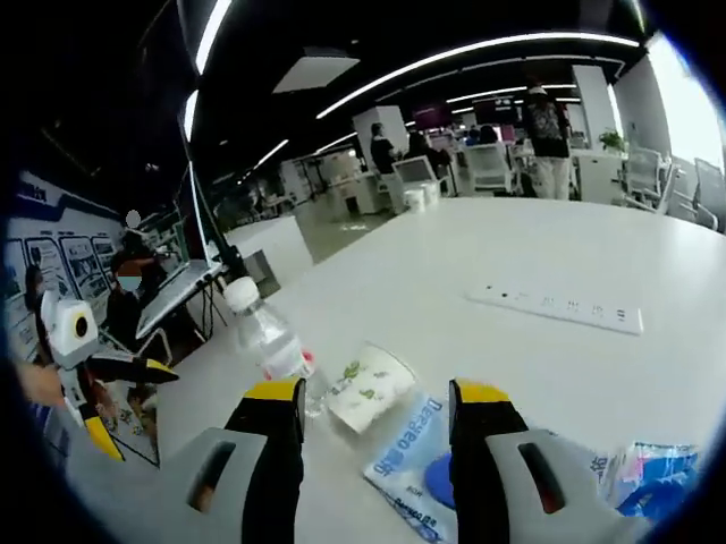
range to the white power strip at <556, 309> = 26.4cm.
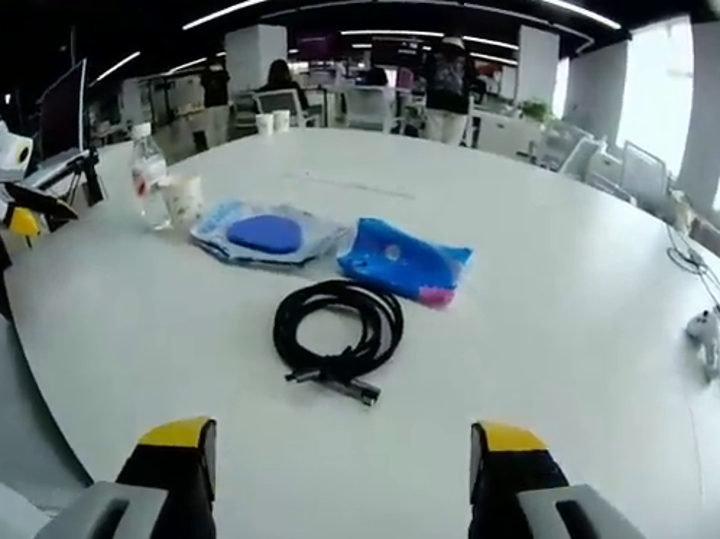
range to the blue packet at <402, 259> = 33.2cm.
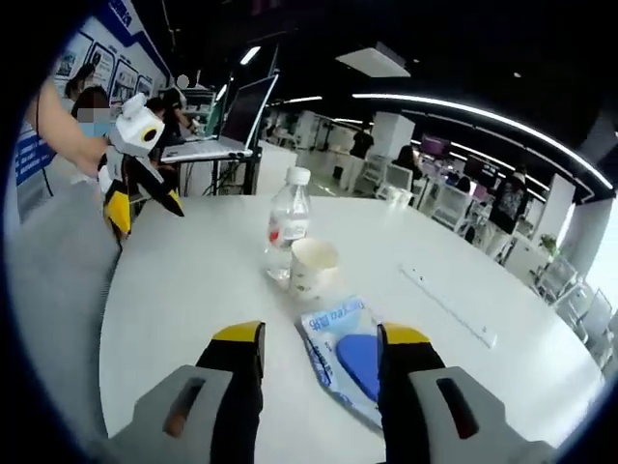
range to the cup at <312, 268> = 25.1cm.
